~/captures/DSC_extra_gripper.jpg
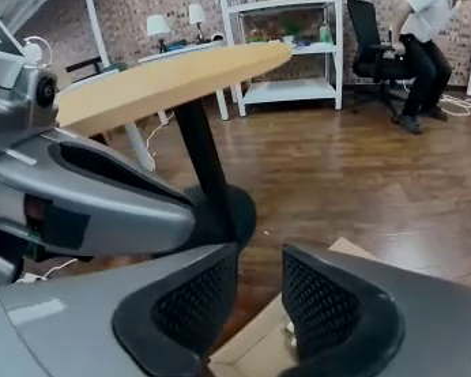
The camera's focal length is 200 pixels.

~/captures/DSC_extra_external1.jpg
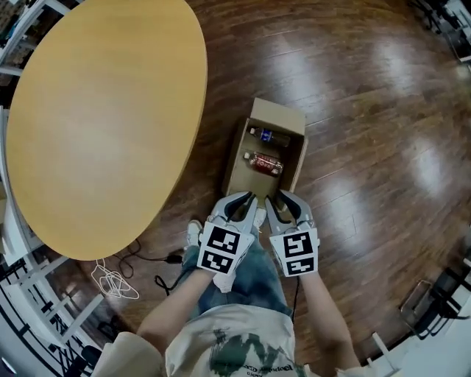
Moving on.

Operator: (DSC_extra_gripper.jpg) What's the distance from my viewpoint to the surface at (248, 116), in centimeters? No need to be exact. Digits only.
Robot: 192
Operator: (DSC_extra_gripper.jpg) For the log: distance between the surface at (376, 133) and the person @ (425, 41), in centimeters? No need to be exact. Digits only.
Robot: 86
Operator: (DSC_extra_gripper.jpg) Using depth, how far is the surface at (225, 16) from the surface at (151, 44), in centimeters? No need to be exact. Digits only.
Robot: 148
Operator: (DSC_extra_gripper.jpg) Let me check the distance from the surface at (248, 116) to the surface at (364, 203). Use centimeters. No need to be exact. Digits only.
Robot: 139
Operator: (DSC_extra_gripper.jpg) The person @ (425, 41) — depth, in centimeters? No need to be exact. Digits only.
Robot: 89
